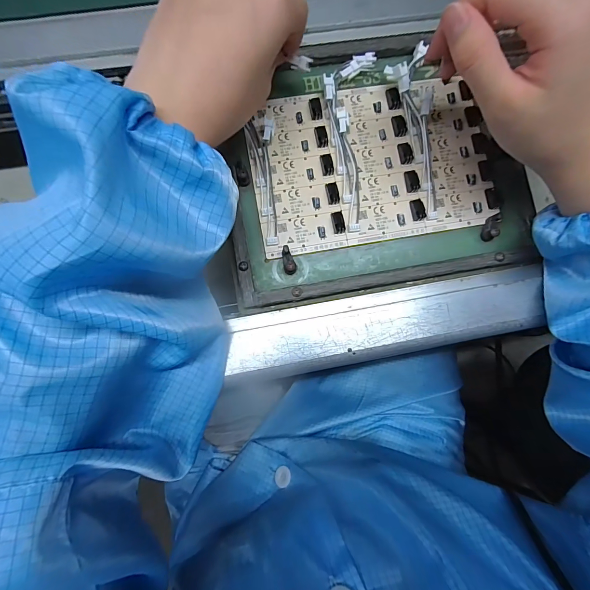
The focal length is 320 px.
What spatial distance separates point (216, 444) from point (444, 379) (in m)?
0.32

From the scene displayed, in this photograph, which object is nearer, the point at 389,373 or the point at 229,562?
the point at 229,562

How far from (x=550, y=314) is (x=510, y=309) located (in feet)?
0.08

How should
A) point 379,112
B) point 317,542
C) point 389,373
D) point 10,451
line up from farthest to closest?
point 389,373
point 379,112
point 317,542
point 10,451

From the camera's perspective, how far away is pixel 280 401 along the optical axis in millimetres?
460

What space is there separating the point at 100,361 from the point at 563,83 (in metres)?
0.27

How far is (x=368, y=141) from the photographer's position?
0.866 feet

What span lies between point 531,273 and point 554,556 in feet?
0.68

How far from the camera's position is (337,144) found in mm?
258

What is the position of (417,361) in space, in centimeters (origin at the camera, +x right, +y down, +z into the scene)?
(17.5, 9.5, 46.0)

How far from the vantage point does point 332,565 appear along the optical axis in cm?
22.9

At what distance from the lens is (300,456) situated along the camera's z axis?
35.1 cm

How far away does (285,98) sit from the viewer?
26.6cm

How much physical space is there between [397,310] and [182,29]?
21.2 cm

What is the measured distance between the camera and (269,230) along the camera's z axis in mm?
252

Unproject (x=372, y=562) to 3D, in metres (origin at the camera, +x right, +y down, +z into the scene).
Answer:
(0.056, 0.192, 0.231)

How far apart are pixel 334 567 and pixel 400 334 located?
0.565 ft

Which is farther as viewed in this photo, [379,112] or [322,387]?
[322,387]

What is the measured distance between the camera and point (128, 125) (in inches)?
5.39

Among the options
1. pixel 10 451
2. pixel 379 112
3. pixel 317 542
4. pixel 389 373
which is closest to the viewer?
pixel 10 451

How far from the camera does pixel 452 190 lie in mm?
264

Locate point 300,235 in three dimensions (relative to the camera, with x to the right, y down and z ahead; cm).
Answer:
(0.4, -4.7, 25.4)
